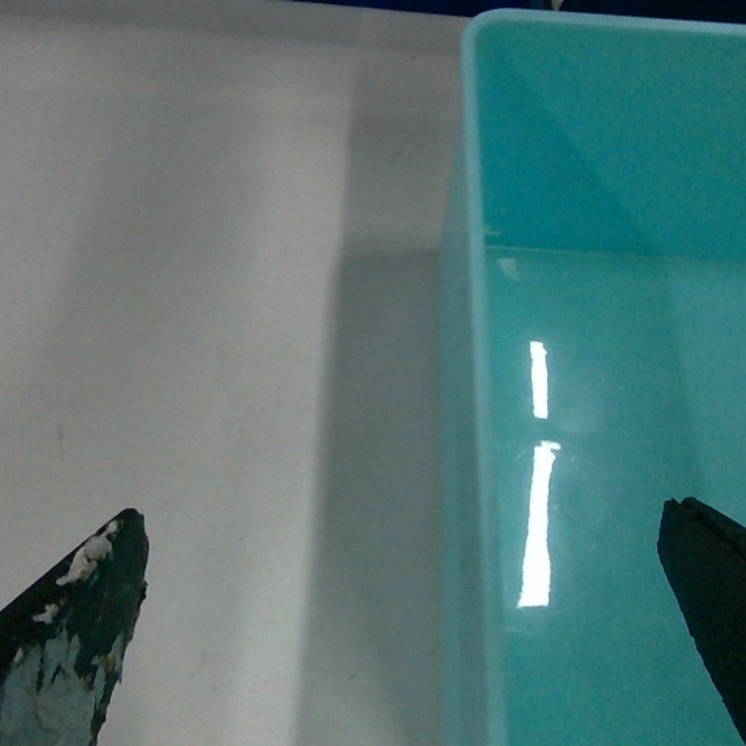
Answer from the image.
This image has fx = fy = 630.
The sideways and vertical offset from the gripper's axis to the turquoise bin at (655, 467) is 4 in right and 3 in down.
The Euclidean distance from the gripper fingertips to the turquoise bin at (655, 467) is 7 in.
